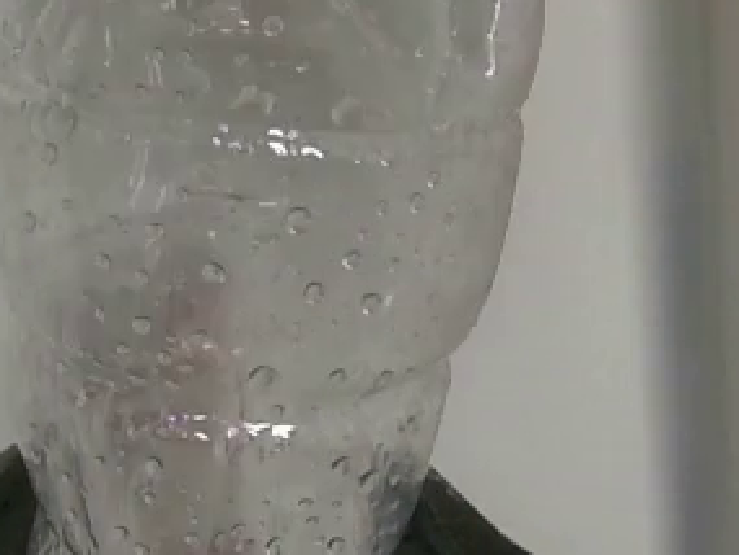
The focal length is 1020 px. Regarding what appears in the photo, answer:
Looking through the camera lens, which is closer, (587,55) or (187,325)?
(187,325)

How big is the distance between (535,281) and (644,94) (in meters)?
0.118

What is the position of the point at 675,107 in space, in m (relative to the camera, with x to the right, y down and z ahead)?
(0.158, -0.088, 0.560)

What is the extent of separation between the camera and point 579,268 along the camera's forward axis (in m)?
0.527

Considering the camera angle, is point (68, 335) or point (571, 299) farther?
point (571, 299)

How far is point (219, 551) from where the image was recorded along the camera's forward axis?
0.125 meters

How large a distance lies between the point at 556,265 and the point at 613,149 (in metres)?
0.069

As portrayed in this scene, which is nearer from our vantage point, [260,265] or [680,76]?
[260,265]

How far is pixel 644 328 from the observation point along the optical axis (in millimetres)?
551

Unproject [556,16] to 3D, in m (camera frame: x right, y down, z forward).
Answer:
(0.089, -0.126, 0.517)

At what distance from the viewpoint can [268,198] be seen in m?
0.120

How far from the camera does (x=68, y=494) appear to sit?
127 mm

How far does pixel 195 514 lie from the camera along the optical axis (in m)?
0.124

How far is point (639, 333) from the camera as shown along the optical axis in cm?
54.9

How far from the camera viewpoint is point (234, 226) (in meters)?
0.120

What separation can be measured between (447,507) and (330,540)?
0.020 meters
